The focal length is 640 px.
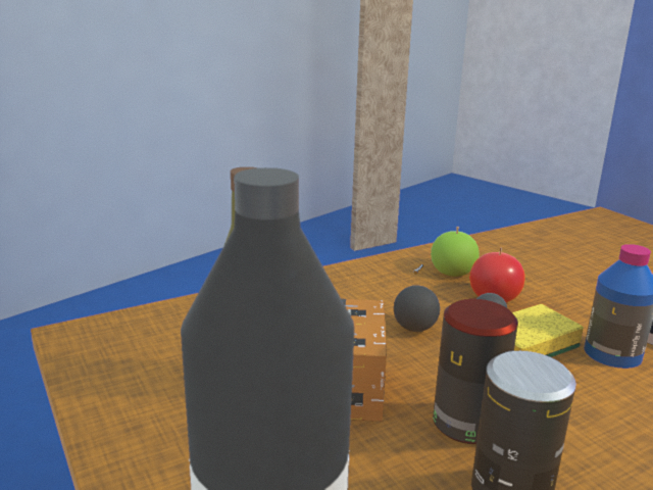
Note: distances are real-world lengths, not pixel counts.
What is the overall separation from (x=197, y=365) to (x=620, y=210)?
44.02 inches

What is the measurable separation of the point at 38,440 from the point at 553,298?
1650 millimetres

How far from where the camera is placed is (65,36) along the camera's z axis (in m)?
2.464

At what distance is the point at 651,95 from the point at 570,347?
607 mm

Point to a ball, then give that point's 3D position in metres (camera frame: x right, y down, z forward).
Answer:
[416,308], at (0.106, 0.075, 0.759)

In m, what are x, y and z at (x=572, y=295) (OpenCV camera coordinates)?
(0.342, 0.070, 0.895)

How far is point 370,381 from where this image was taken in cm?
61.0

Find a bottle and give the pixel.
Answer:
[621,310]

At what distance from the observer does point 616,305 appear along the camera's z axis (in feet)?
2.310

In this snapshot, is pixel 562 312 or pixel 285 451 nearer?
pixel 285 451

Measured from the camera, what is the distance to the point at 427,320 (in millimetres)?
762

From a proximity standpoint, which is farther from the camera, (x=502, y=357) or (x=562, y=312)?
(x=562, y=312)

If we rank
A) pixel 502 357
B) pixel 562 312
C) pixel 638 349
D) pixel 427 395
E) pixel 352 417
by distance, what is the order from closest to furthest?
1. pixel 502 357
2. pixel 352 417
3. pixel 427 395
4. pixel 638 349
5. pixel 562 312

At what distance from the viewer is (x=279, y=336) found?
0.291 metres

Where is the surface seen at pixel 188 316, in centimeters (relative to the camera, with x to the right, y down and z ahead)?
(-6.8, 3.6, 31.8)

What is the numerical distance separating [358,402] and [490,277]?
11.82 inches

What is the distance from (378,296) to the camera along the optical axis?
2.879 feet

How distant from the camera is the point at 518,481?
49.6cm

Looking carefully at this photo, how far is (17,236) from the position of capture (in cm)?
254.6

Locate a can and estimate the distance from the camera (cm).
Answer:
(522, 423), 47.6 cm
